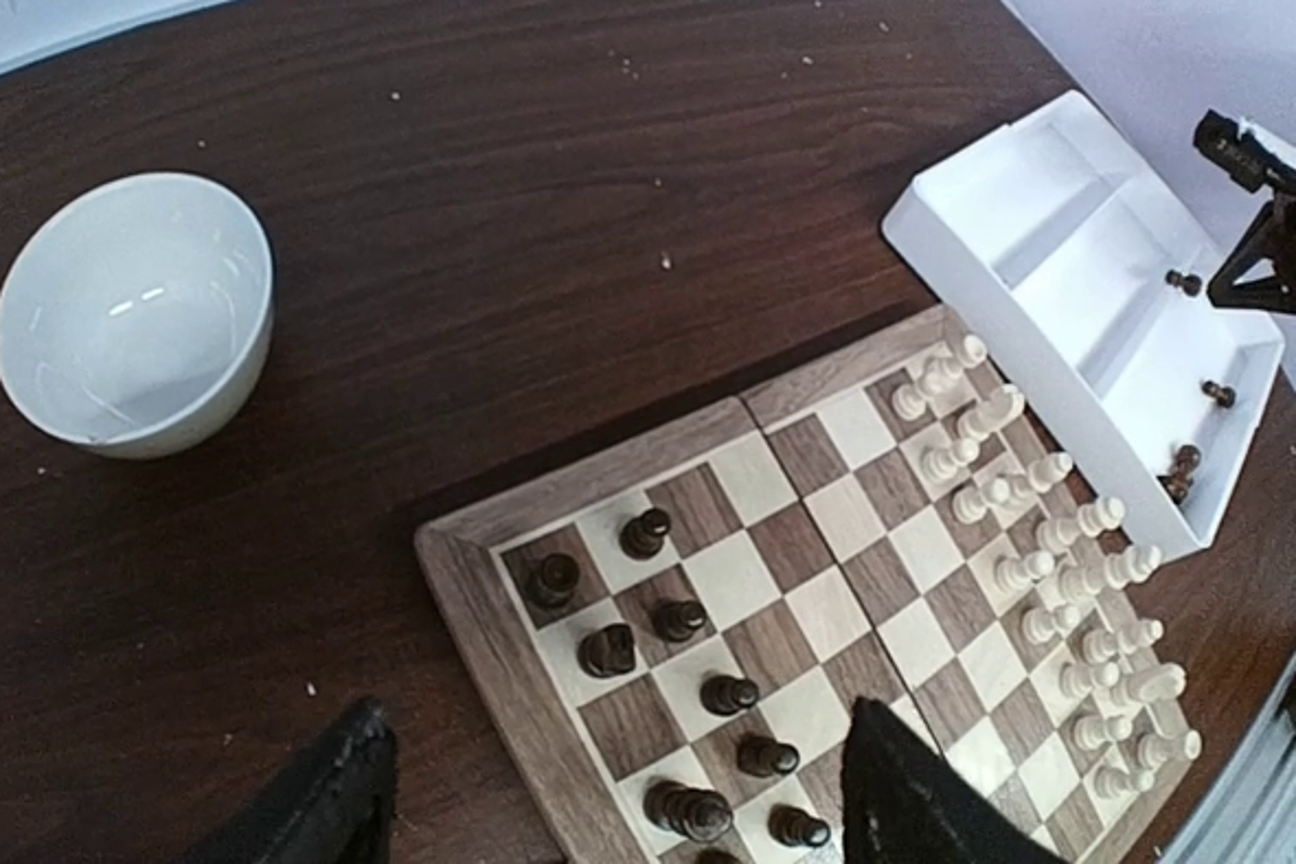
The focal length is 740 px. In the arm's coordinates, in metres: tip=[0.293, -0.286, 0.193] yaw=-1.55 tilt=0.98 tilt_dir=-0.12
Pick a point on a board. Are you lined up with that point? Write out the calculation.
Board: at (845, 588)
Where the gripper would land, going straight down: (526, 747)
Gap right in the picture ≈ 0.122 m
Gap up in the picture ≈ 0.060 m
Picture right, in the arm's axes = (cos(yaw), sin(yaw)) = (cos(-1.55), sin(-1.55)) = (0.021, -1.000)
Picture up, in the arm's axes = (-sin(yaw), cos(yaw)) = (1.000, 0.021)
Move = gap right × picture right + gap up × picture up = 0.122 × (0.021, -1.000) + 0.060 × (1.000, 0.021) = (0.063, -0.121) m
Target = tip + move = (0.293, -0.286) + (0.063, -0.121) = (0.356, -0.407) m
Distance to move = √(0.063² + (-0.121)²) = 0.136 m
Lined up (within 0.02 m)? 0.136 ≥ 0.02, so no
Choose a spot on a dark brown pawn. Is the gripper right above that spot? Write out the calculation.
Dark brown pawn: at (792, 825)
Where the gripper would land, going straight down: (526, 747)
Gap right in the picture ≈ 0.090 m
Gap up in the picture ≈ -0.030 m
Picture right, in the arm's axes = (cos(yaw), sin(yaw)) = (cos(-1.55), sin(-1.55)) = (0.021, -1.000)
Picture up, in the arm's axes = (-sin(yaw), cos(yaw)) = (1.000, 0.021)
Move = gap right × picture right + gap up × picture up = 0.090 × (0.021, -1.000) + (-0.030) × (1.000, 0.021) = (-0.028, -0.091) m
Target = tip + move = (0.293, -0.286) + (-0.028, -0.091) = (0.265, -0.377) m
Distance to move = √((-0.028)² + (-0.091)²) = 0.095 m
Lined up (within 0.02 m)? 0.095 ≥ 0.02, so no
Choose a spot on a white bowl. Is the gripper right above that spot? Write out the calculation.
White bowl: at (134, 314)
Where the gripper would land, going straight down: (526, 747)
Gap right in the picture ≈ -0.180 m
Gap up in the picture ≈ 0.150 m
Picture right, in the arm's axes = (cos(yaw), sin(yaw)) = (cos(-1.55), sin(-1.55)) = (0.021, -1.000)
Picture up, in the arm's axes = (-sin(yaw), cos(yaw)) = (1.000, 0.021)
Move = gap right × picture right + gap up × picture up = -0.180 × (0.021, -1.000) + 0.150 × (1.000, 0.021) = (0.146, 0.183) m
Target = tip + move = (0.293, -0.286) + (0.146, 0.183) = (0.439, -0.103) m
Distance to move = √(0.146² + 0.183²) = 0.234 m
Lined up (within 0.02 m)? 0.234 ≥ 0.02, so no
